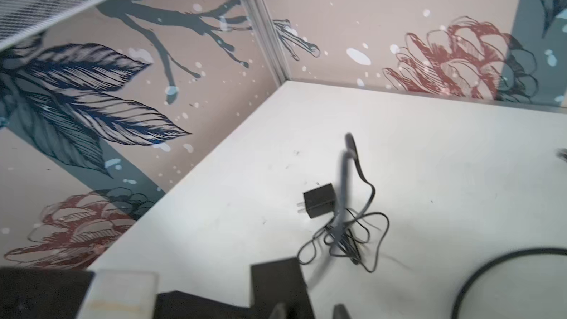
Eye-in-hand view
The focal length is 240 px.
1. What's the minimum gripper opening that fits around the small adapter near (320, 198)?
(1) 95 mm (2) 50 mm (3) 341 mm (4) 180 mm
(2)
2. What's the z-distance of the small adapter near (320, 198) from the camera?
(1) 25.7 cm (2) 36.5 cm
(2)
